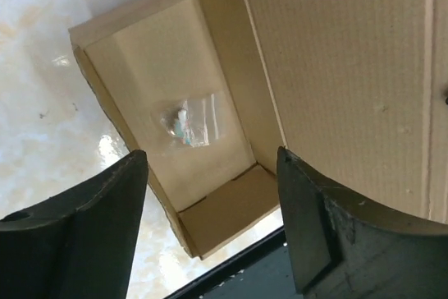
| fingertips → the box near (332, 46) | 8.9 centimetres |
